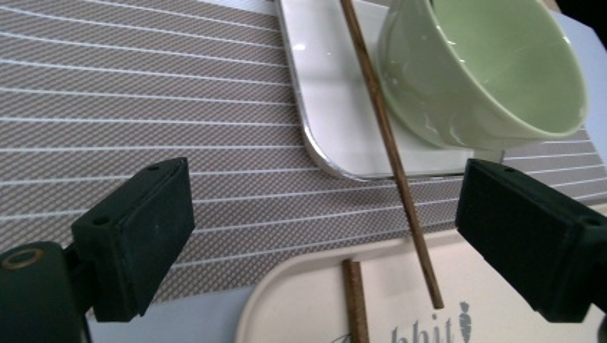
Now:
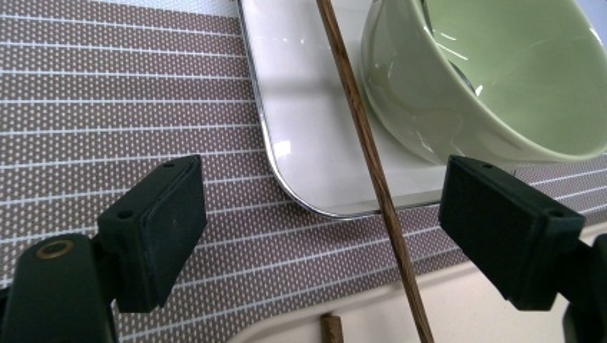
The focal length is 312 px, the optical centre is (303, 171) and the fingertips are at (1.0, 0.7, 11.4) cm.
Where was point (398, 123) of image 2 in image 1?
[409, 109]
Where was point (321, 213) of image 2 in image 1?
[347, 175]
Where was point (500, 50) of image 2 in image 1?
[493, 54]
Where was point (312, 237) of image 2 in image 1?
[335, 199]
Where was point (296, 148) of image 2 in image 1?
[321, 126]
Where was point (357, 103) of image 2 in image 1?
[375, 89]
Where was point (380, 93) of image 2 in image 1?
[394, 85]
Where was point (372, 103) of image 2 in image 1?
[387, 94]
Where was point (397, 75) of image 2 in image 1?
[410, 67]
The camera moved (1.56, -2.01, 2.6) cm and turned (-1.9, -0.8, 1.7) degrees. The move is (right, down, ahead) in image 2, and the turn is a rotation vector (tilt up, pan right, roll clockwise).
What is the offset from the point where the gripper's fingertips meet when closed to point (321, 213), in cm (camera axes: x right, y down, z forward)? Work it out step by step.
In image 1: (347, 175)
Lens distortion: small
Corrected for the turn = (347, 175) rotated by (1.9, 0.8, -1.7) degrees = (351, 163)
Disparity in y = 163 - 213 = -50 px
Pixels from centre = 163 - 171 = -8 px
Depth = (focal length × move down - pixels from centre × move ahead) / disparity = (312 × (-2.01) - (-8) × 2.6) / (-50) = (-627.12 - (-20.8)) / (-50) = -606.32 / (-50) = 12.1 cm
Right of the camera = (x - centre x) × depth / focal length = (321 - 303) × 12.1 / 312 = 0.7 cm
Down from the camera = (y - centre y) × depth / focal length = (213 - 171) × 12.1 / 312 = 1.6 cm
From the fingertips = (right, down, depth) - fingertips = (0.7, 1.6, 12.1) - (1.0, 0.7, 11.4) = (-0.3, 0.9, 0.7) cm
Would the fingertips close on that exact spot? maybe
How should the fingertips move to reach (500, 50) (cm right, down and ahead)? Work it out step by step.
In image 1: (493, 54)
Lens distortion: small
Corrected for the turn = (493, 54) rotated by (1.9, 0.8, -1.7) degrees = (498, 35)
Disparity in y = 35 - 50 = -15 px
Pixels from centre = 35 - 171 = -136 px
Depth = (focal length × move down - pixels from centre × move ahead) / disparity = (312 × (-2.01) - (-136) × 2.6) / (-15) = (-627.12 - (-353.6)) / (-15) = -273.52 / (-15) = 18.2 cm
Right of the camera ≈ 11.6 cm
Down from the camera ≈ -7.2 cm
From the fingertips = (right, down, depth) - fingertips = (11.6, -7.2, 18.2) - (1.0, 0.7, 11.4) = (10.6, -7.9, 6.8) cm
Would the fingertips close on that exact spot? no
